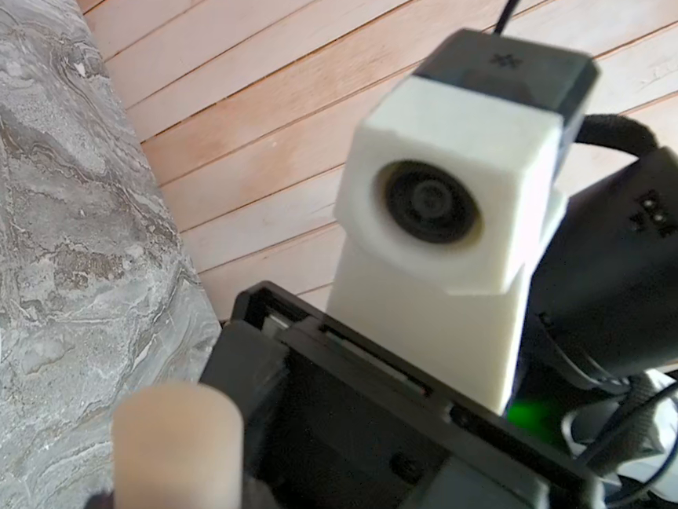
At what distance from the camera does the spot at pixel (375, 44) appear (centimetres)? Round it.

65 centimetres

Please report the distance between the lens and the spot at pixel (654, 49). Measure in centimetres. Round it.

66 centimetres

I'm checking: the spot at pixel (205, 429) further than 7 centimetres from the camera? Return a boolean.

true

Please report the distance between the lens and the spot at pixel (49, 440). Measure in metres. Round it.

0.37 metres

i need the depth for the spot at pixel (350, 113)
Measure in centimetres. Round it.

68 centimetres

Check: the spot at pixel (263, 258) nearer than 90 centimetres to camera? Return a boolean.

true

